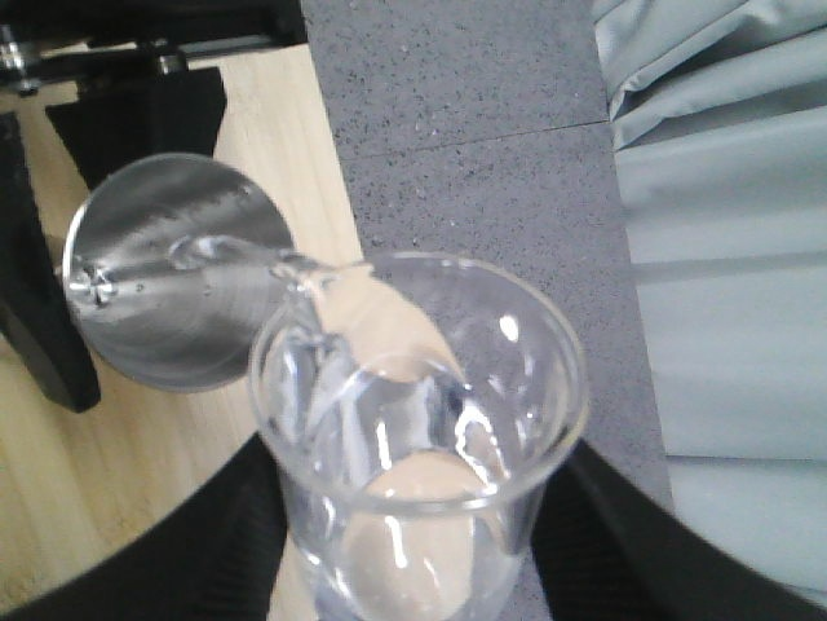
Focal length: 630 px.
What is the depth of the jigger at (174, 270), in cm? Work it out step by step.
True size ≈ 4.3 cm
Edges: (114, 366), (237, 172)
Size in pixels = √((237 - 114)² + (366 - 172)²) = 230 px
Depth = focal length × true size / size in pixels = 630 × 4.3 / 230 = 11.8 cm
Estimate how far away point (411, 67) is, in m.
0.386
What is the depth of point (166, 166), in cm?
11.7
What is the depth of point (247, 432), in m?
0.279
